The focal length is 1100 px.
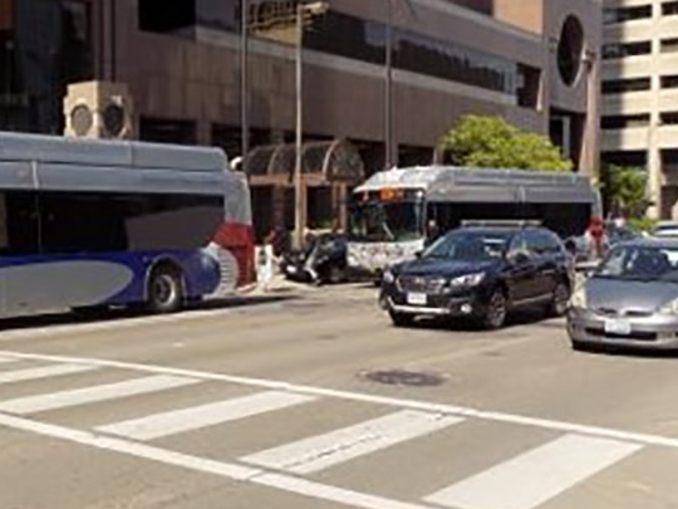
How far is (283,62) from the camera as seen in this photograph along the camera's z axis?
1875 inches

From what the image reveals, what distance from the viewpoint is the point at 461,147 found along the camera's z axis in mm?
56500

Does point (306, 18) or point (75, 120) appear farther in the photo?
point (306, 18)

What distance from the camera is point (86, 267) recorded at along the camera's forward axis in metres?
19.6

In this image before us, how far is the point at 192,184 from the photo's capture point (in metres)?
22.2

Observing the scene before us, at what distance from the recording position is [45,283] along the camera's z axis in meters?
18.8

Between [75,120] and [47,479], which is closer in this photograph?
[47,479]

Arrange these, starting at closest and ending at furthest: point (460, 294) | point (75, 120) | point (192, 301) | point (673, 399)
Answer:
point (673, 399) < point (460, 294) < point (192, 301) < point (75, 120)

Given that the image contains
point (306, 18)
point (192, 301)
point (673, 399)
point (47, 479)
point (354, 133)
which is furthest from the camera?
point (354, 133)

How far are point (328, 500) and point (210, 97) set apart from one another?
37.0m

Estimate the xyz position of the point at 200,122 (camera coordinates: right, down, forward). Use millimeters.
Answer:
(-5370, -5119, 42366)

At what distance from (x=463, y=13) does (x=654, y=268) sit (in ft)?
168

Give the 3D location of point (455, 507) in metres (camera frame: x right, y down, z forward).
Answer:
(0.71, 1.56, 7.04)

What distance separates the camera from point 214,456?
8.13 m

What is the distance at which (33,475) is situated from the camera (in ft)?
24.1

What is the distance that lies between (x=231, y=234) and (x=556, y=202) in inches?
683

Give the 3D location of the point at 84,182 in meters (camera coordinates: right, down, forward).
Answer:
(-4.61, -1.30, 19.64)

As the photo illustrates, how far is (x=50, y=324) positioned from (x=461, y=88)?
48.4 m

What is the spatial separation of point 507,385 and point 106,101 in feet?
67.9

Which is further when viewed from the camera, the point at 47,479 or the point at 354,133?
the point at 354,133

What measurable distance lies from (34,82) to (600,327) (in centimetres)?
2342

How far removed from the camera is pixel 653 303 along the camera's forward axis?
14.7m

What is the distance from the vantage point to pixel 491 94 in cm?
6803
